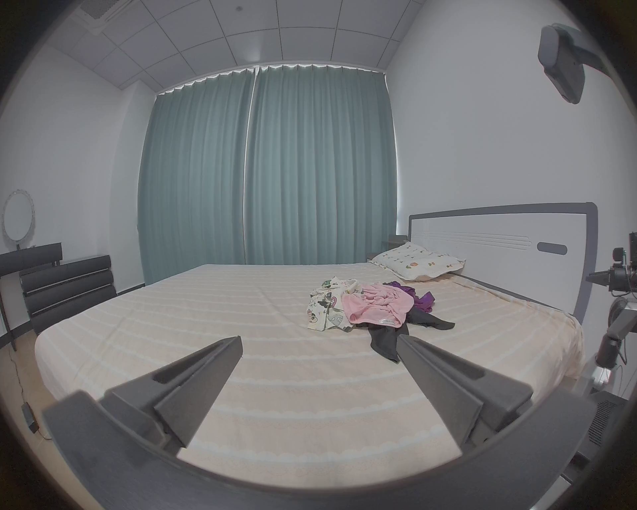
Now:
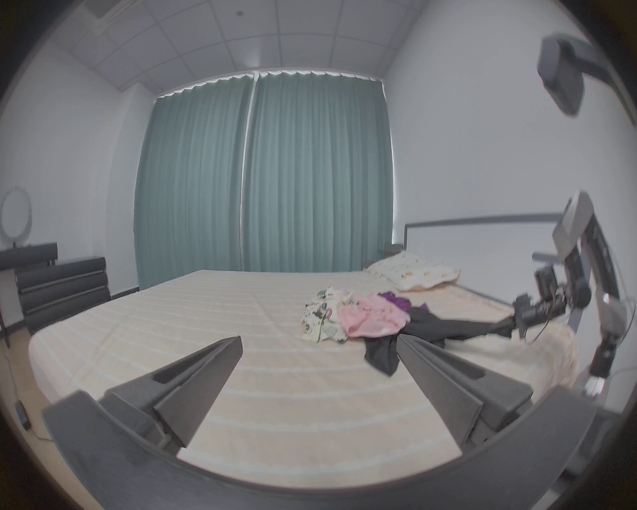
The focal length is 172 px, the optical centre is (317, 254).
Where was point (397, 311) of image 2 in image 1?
[401, 301]
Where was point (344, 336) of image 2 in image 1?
[350, 324]
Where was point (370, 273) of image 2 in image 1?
[375, 264]
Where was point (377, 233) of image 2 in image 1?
[381, 225]
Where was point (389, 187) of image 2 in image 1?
[392, 179]
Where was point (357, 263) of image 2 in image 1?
[361, 254]
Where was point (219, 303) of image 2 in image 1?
[224, 295]
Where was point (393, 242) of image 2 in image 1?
[397, 233]
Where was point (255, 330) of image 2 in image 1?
[261, 320]
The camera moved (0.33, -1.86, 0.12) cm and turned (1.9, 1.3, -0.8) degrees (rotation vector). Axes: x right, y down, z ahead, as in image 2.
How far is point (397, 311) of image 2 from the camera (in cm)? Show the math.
Same point in image 1: (401, 301)
Lens distortion: too large to triangulate
Depth by eye ≈ 55.9 cm
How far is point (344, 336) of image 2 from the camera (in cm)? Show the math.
Same point in image 1: (350, 324)
Lens distortion: small
Without the rotation = (350, 324) rotated by (-1.9, -1.3, 0.8) degrees = (345, 331)
Disparity in y = 331 - 336 = -5 px, too small to triangulate
Depth by eye ≈ 48.7 cm
